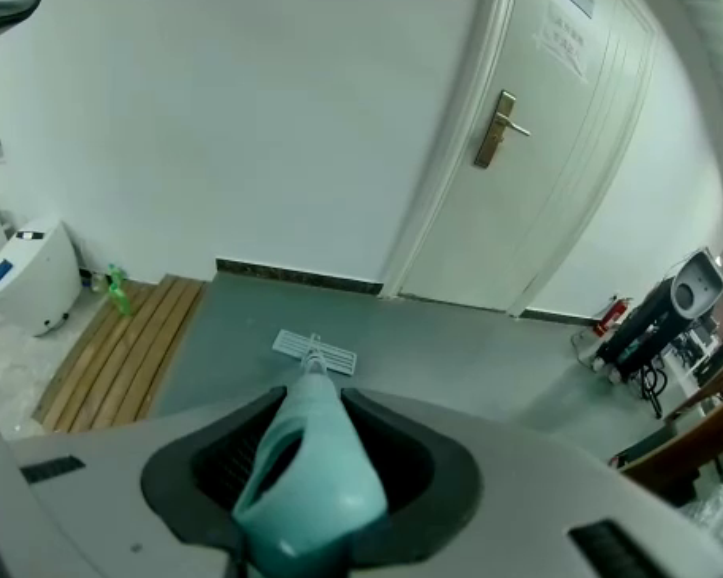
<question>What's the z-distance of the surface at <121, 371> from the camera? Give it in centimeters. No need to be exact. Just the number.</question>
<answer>79</answer>
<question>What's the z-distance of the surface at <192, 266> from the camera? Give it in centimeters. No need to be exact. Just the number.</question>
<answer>128</answer>
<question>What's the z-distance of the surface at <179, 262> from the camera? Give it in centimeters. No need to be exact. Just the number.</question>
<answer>124</answer>
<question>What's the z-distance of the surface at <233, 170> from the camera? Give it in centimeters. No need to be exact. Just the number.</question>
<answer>94</answer>
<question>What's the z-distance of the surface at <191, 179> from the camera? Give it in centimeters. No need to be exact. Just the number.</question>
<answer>92</answer>
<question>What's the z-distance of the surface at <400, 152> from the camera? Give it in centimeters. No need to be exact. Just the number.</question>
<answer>102</answer>
